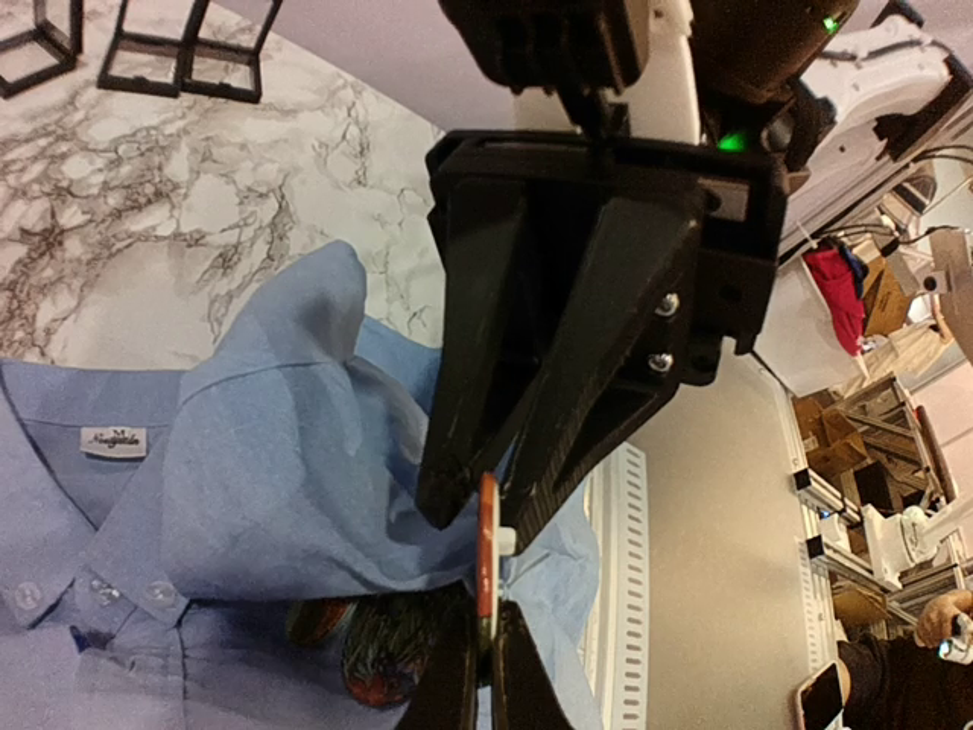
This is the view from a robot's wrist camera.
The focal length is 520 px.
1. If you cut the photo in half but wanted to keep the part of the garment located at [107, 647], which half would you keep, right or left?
Left
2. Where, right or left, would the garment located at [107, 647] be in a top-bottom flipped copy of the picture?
Left
